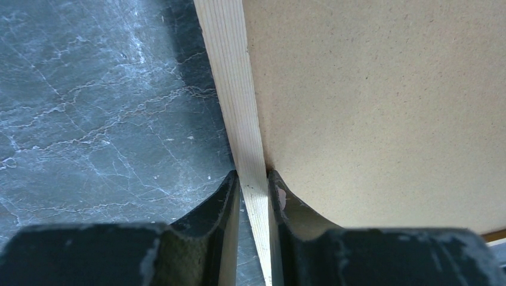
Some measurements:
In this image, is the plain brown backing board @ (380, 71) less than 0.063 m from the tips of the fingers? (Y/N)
N

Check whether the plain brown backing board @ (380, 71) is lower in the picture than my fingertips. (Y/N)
N

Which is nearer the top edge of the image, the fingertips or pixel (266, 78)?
pixel (266, 78)

